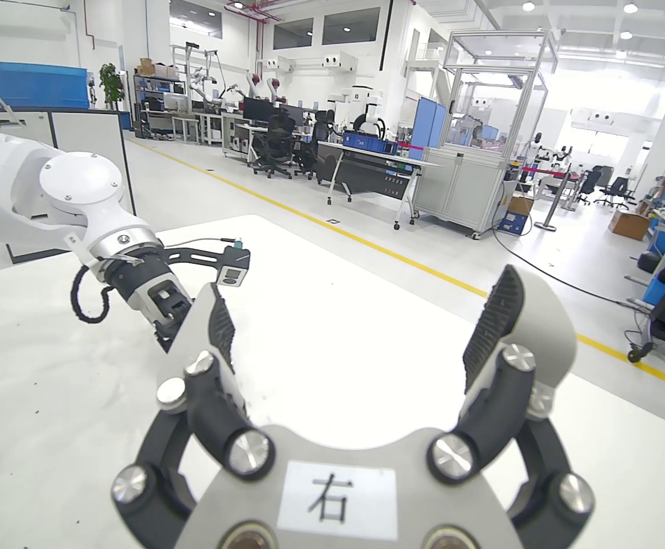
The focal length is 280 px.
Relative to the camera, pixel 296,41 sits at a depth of 6197 millimetres.
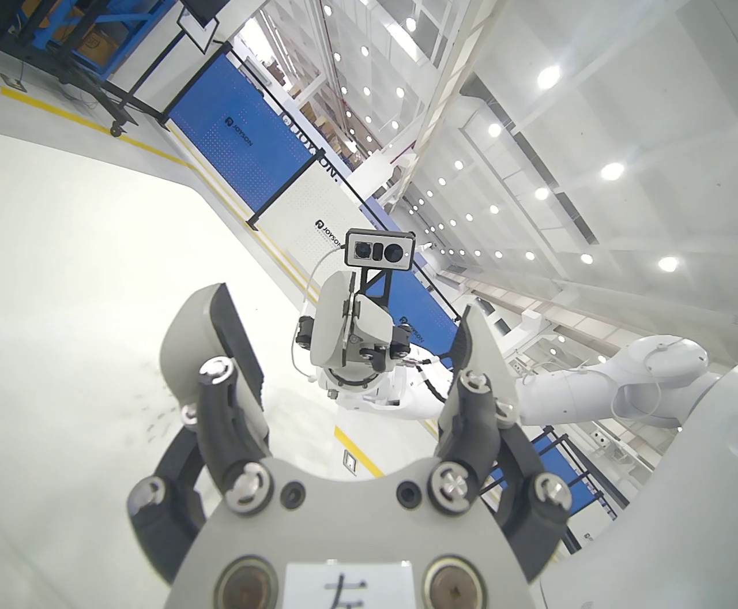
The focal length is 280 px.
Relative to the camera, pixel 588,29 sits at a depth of 2556 millimetres.
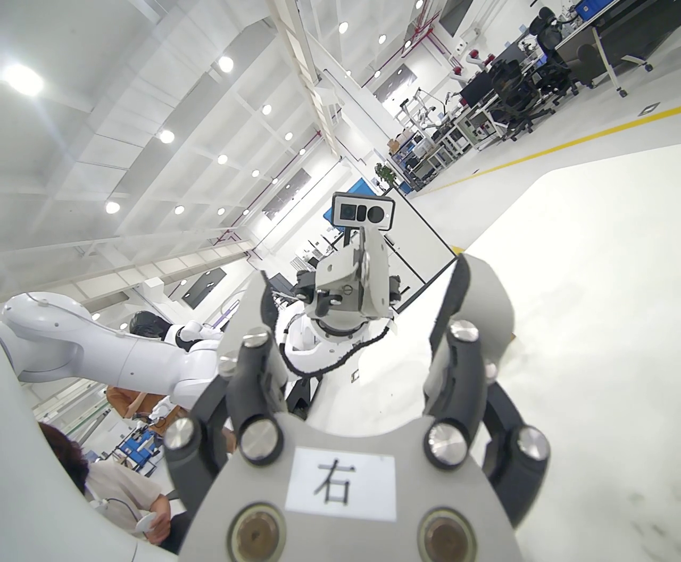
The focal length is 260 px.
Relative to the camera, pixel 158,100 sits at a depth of 2905 millimetres.
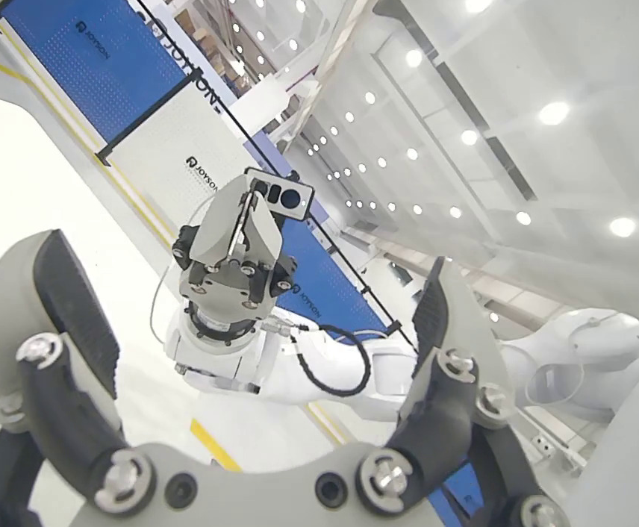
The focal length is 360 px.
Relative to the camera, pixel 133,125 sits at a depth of 2964 millimetres.
